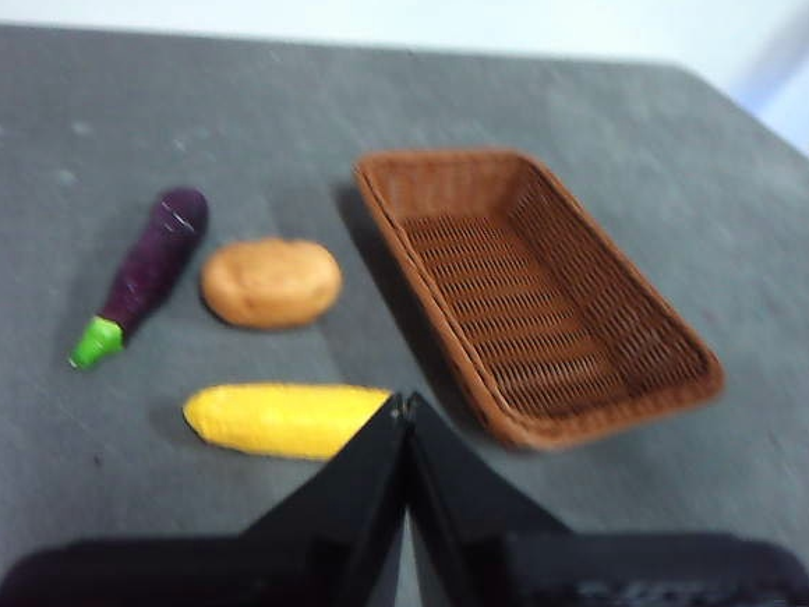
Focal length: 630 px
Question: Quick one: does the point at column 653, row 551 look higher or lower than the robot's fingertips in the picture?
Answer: lower

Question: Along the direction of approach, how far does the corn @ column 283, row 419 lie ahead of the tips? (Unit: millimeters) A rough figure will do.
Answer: about 197 millimeters

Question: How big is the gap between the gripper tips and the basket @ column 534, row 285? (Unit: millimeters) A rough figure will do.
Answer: about 433 millimeters

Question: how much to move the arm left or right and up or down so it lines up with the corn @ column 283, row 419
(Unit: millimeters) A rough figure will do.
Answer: left: 69 millimeters, down: 126 millimeters

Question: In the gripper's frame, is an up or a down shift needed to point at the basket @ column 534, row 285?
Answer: down

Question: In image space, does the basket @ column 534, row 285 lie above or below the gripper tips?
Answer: above

